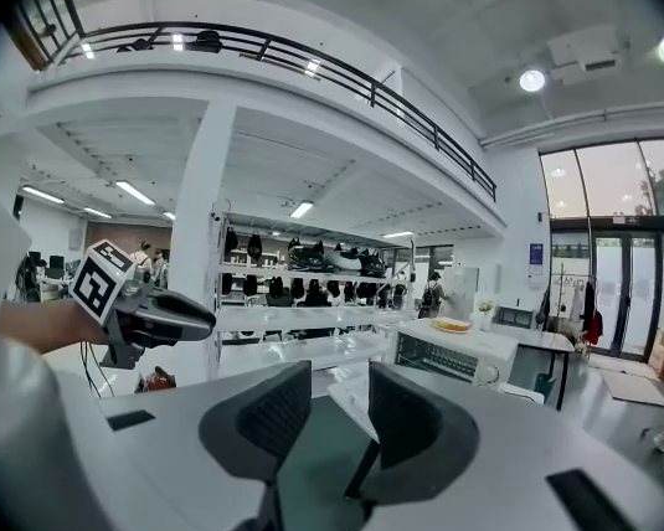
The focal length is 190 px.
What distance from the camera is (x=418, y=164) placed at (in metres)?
1.898

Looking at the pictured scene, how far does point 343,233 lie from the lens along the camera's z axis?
5.555 ft

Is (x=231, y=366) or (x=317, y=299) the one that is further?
(x=317, y=299)

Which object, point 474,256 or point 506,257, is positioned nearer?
point 506,257

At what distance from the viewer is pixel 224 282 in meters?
1.678

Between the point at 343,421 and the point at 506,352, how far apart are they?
1390mm

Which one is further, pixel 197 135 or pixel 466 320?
pixel 466 320

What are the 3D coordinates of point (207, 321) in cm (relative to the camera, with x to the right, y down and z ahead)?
(-18.6, 8.3, 24.7)

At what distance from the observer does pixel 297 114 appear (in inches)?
50.18

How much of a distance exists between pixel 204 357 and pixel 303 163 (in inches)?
93.90

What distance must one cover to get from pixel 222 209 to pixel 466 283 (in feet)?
15.073

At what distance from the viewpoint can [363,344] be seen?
2028 mm

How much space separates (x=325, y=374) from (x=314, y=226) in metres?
1.666

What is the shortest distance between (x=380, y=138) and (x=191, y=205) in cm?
174.3

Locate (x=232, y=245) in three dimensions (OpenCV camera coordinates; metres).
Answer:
(-0.957, -0.200, 1.701)

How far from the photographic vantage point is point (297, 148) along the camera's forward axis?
6.513 feet

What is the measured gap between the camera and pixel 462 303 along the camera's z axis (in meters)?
3.647

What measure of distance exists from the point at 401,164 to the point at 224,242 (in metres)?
1.939

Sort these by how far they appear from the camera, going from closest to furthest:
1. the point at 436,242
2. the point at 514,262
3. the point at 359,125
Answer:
the point at 359,125, the point at 514,262, the point at 436,242

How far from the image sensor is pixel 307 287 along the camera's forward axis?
215.0cm

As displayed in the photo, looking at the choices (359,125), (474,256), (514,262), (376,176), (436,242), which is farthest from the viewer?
(436,242)

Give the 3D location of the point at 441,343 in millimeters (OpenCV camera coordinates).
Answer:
(348, 249, 517)

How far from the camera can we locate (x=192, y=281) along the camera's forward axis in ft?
3.366
